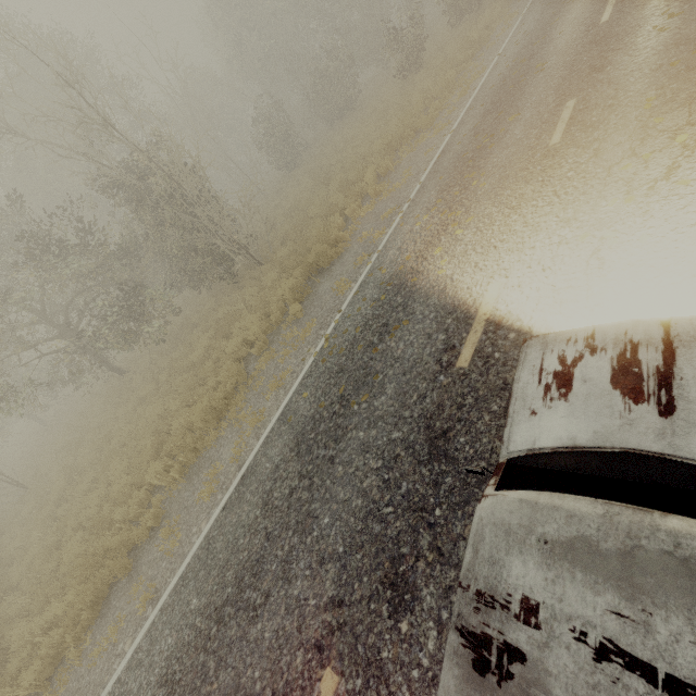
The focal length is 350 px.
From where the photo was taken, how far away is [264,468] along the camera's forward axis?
6.00 meters

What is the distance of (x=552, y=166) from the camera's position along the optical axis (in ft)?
19.7

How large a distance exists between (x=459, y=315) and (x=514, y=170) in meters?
3.68

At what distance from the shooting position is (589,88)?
269 inches

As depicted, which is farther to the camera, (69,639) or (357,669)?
(69,639)

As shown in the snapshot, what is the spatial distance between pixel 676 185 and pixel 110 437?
16.5 m

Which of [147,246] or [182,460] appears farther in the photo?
[147,246]

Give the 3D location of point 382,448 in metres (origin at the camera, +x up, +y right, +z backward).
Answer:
(-1.32, 0.45, -4.55)

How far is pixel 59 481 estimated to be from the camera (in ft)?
42.7

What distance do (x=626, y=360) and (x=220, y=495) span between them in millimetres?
6678

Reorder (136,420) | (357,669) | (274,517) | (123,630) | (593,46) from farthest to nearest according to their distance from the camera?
(136,420) → (593,46) → (123,630) → (274,517) → (357,669)

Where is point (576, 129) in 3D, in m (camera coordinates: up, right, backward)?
(3.91, 4.10, -6.24)

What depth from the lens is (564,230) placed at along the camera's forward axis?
4.92 metres

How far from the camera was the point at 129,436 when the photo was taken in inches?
463

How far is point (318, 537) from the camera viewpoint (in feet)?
14.2

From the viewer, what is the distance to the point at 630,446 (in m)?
2.12

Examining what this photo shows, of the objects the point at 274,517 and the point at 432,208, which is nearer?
the point at 274,517

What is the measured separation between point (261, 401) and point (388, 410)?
13.1 feet

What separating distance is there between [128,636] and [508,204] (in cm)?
981

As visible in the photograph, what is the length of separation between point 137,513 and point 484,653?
8.90 m

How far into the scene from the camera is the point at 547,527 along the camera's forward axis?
1735 mm

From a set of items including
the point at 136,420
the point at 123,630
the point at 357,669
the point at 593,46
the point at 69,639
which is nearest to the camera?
the point at 357,669

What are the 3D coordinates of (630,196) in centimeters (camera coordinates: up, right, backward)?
(198, 369, -455)
